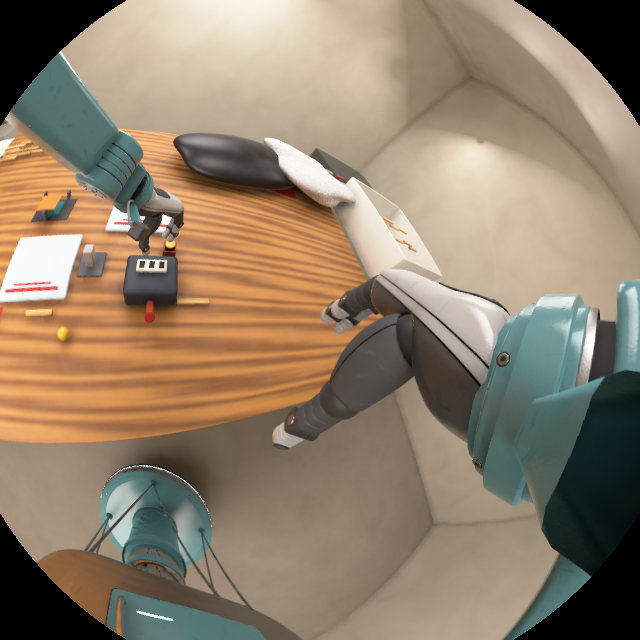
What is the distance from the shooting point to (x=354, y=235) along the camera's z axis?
103.8 cm

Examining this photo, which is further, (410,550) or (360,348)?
(410,550)

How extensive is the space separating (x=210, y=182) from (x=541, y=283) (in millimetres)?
1974

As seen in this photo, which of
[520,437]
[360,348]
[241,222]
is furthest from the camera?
[241,222]

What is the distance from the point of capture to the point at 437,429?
5.285ft

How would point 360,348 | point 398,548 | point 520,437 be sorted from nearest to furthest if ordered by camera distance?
1. point 520,437
2. point 360,348
3. point 398,548

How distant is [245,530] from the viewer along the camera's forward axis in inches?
29.63

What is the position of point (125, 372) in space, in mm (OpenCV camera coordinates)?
(-360, 97, 299)

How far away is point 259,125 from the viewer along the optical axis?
134.7cm

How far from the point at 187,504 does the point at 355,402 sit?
0.921 metres

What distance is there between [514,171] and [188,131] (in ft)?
8.499

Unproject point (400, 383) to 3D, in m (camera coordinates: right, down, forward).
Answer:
(0.033, 0.026, 0.085)

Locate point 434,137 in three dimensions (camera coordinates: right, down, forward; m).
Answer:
(1.082, -1.725, 1.437)

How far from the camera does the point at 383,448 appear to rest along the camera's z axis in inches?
61.78

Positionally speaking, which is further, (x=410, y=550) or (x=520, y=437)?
(x=410, y=550)

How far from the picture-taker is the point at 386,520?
122.8 cm

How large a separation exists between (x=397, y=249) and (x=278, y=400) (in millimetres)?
743

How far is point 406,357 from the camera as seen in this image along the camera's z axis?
0.263 ft

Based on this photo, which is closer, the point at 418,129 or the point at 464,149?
the point at 464,149

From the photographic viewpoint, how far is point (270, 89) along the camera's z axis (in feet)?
3.452

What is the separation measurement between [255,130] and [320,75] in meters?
0.733

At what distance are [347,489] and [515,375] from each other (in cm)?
164.1

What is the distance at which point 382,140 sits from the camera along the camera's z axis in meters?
1.778
